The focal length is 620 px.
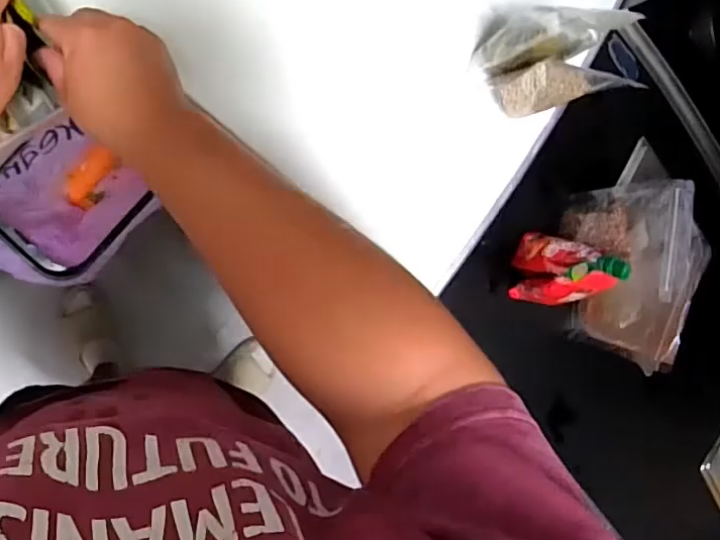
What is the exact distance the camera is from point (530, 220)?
671 mm

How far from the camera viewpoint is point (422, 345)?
30.6 cm

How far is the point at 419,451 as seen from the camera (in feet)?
0.91

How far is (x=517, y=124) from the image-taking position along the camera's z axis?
666 millimetres

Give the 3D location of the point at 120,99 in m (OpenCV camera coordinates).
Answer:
(-0.138, -0.103, 0.341)

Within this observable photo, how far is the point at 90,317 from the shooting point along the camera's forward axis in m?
1.14

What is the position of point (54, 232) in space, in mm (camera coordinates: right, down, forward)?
(-344, -44, 643)

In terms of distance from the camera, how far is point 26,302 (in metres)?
1.07

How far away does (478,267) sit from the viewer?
67.3 cm

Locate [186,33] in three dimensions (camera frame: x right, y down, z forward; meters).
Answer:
(-0.147, -0.218, 0.523)

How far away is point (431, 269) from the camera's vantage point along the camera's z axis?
0.61 m

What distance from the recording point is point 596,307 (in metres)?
0.66
